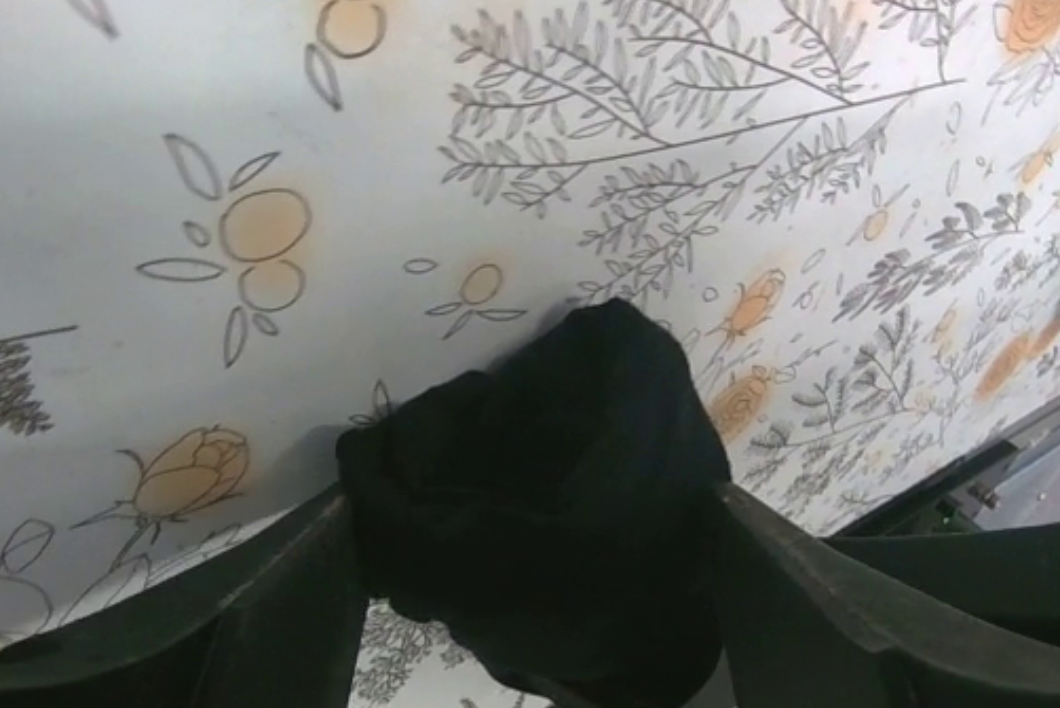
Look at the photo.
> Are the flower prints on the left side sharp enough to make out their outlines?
Yes, clear enough
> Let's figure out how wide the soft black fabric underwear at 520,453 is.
0.065 meters
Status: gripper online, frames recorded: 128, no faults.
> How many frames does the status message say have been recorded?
The status message says 128 frames have been recorded.
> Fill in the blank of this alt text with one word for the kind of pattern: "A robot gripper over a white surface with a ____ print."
Floral
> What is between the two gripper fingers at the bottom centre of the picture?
It is a dark, soft-looking bundle that appears to be black cloth.
